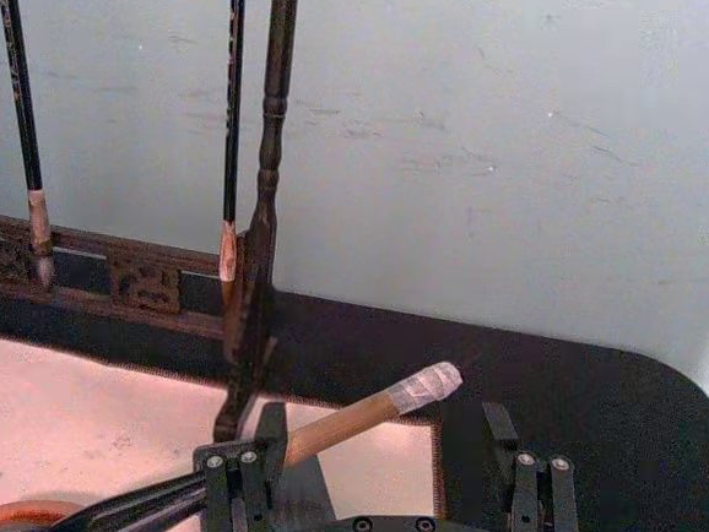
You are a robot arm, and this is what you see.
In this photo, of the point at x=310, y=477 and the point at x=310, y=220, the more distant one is the point at x=310, y=220.
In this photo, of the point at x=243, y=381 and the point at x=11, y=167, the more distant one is the point at x=11, y=167.
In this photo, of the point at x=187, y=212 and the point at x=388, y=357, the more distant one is the point at x=187, y=212.
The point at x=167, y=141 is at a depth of 0.449 meters.
